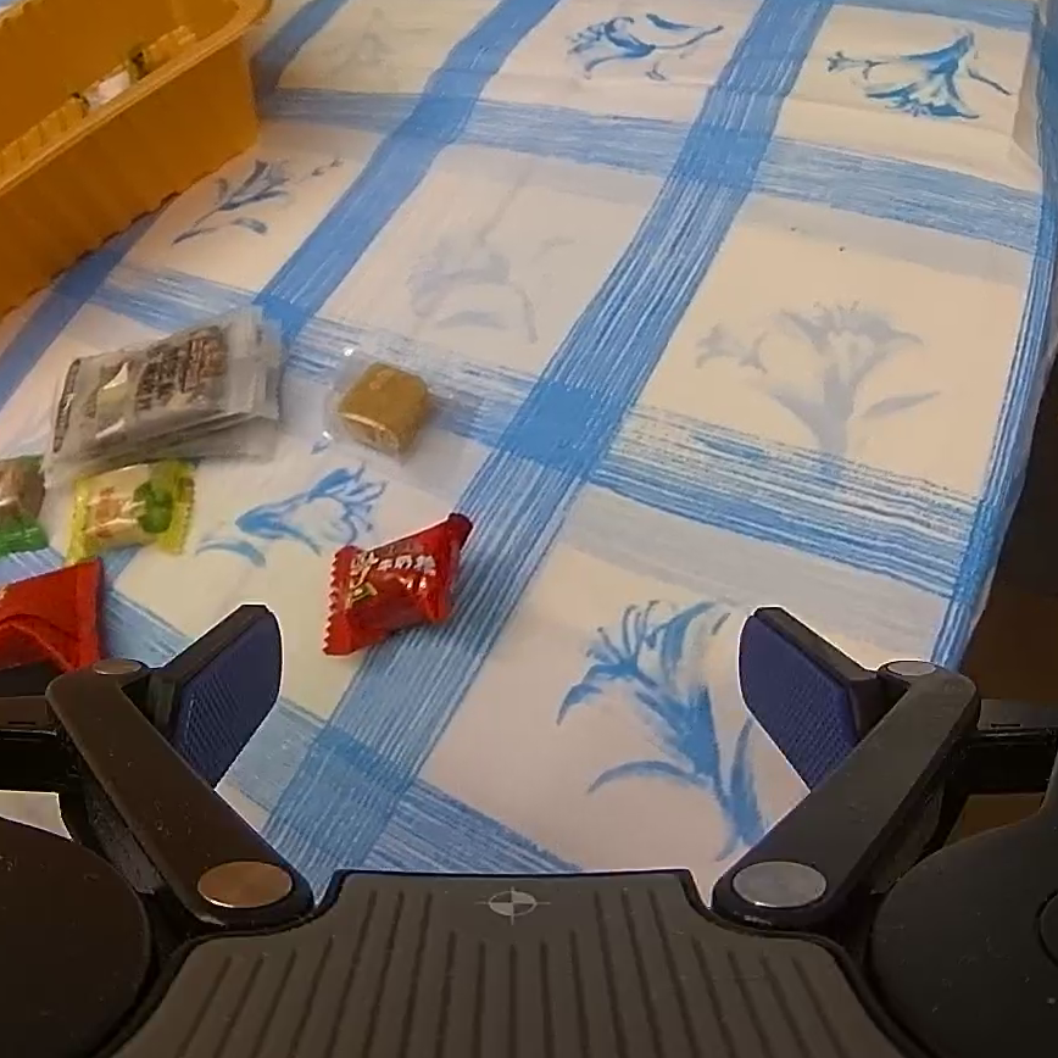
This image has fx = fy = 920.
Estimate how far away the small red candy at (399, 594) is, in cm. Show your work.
Real size ≈ 2.2 cm
Endpoints: (385, 545), (410, 630)
Size in the image = √((410 − 385)² + (630 − 545)²) = 89 px
Distance = focal length × real size / size in the image = 920 × 2.2 / 89 = 22.7 cm
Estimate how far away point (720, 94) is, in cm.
30.3
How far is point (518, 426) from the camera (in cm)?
24.8
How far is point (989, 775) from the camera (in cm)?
7.7
